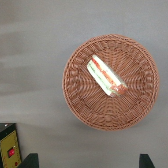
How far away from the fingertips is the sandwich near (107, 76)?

Approx. 0.322 metres.

